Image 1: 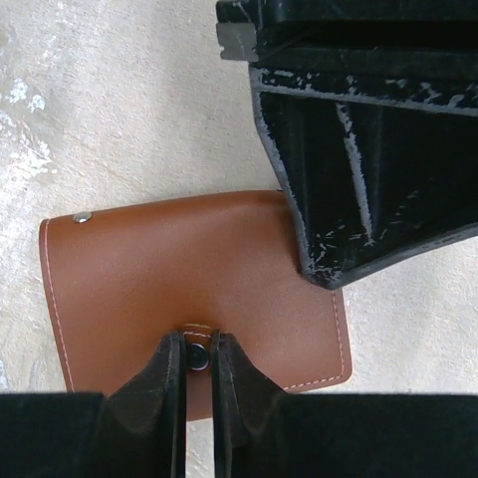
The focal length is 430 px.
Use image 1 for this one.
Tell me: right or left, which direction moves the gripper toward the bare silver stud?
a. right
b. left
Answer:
b
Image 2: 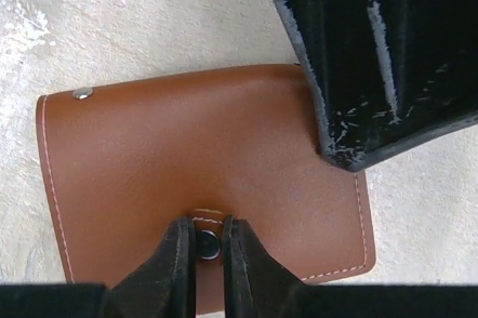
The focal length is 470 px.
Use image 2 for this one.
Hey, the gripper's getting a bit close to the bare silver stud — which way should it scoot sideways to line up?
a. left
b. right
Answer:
a
